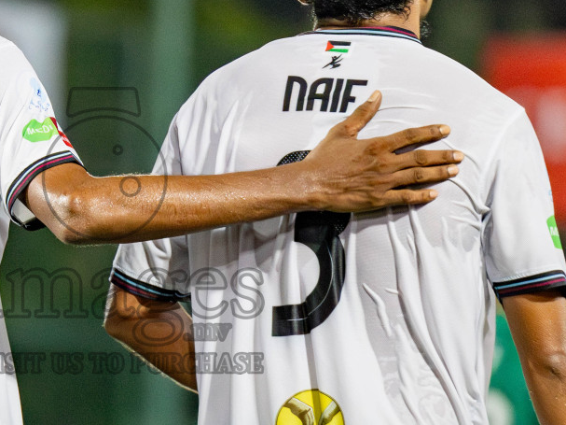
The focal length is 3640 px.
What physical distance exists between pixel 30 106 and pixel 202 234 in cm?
42

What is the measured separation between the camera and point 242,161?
6.59 m

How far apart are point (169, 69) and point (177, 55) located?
0.48 feet

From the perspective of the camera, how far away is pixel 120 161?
28.9m

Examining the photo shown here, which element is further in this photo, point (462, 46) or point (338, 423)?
point (462, 46)

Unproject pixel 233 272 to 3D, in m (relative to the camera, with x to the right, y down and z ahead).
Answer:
(-0.09, 0.11, 6.55)

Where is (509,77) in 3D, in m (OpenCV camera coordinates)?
(1.87, -1.12, 30.24)

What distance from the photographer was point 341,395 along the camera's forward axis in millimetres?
6251

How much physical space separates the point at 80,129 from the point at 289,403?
2465 cm

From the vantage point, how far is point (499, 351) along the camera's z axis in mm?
10874

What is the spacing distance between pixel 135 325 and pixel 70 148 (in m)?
0.62

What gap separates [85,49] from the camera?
3018 centimetres

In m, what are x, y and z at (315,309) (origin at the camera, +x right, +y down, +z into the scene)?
(0.06, 0.17, 6.32)

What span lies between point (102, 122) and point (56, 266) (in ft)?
4.50

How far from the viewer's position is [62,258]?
33004 millimetres

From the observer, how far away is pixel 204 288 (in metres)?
6.67

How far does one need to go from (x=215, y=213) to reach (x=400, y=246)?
0.32 metres

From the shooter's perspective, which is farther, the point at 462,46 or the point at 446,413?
the point at 462,46

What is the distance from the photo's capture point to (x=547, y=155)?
29.4m

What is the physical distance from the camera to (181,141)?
682 cm
